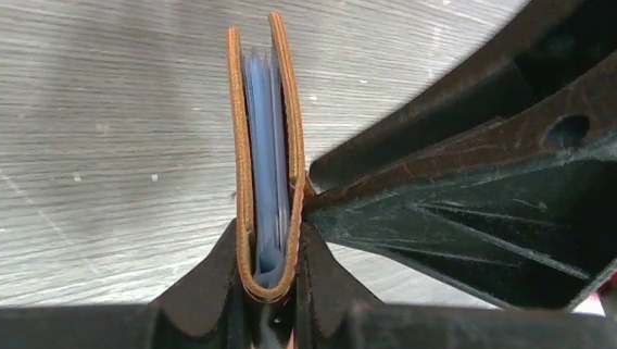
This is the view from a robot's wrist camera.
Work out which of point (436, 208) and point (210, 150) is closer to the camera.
Point (436, 208)

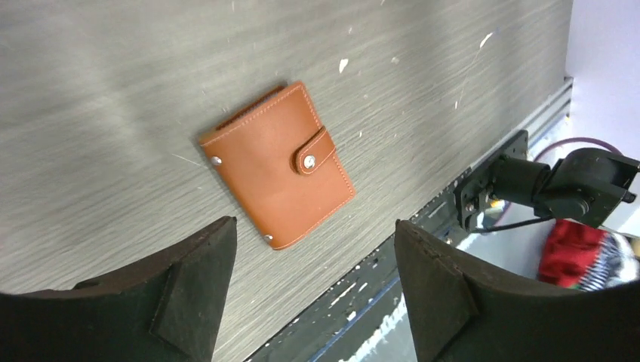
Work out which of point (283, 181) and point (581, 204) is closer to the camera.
Point (283, 181)

